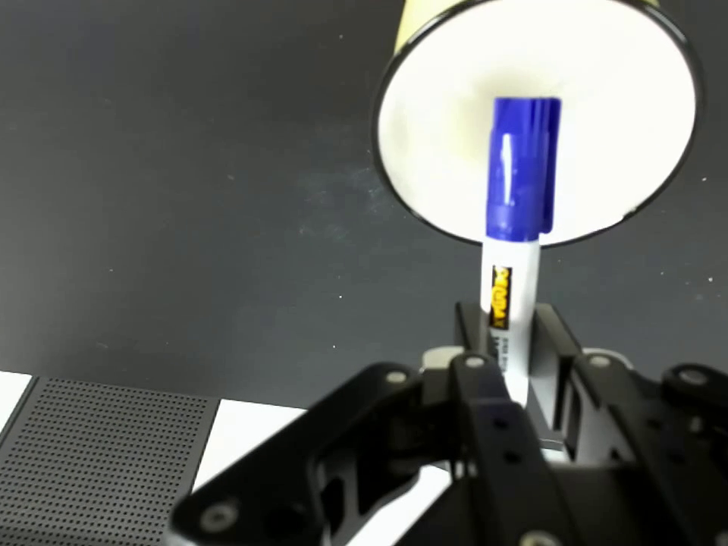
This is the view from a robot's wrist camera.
1. Estimate how far from the lens the yellow mug at column 617, row 128 is.
159 millimetres.
2. Estimate how far from the lens the blue marker at column 511, row 249 is.
148 millimetres.
3. Estimate how far from the lens pixel column 305, row 142 is.
294 millimetres.
4. Estimate how far from the lens pixel column 414, row 260 is.
358 millimetres.
5. Estimate how far from the lens pixel column 576, row 315 is.
376 millimetres.
6. Estimate how far from the lens pixel column 573, row 395 is.
123 millimetres.
